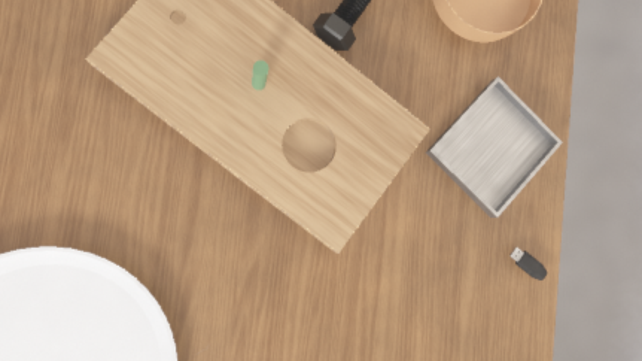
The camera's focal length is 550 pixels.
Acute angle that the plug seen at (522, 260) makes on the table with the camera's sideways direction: 38°
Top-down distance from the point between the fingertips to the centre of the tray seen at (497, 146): 19 centimeters
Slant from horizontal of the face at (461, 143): 0°
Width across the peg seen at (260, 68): 1 centimeter
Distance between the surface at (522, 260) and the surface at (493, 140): 8 centimeters
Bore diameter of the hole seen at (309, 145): 4 centimeters
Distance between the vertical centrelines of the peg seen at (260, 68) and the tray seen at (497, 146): 17 centimeters
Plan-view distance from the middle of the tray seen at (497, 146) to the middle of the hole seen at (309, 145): 13 centimeters
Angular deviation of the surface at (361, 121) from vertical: 90°
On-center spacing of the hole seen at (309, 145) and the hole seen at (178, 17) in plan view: 11 centimeters
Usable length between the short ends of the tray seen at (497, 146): 7 centimeters
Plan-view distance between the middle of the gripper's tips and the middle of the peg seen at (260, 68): 13 centimeters
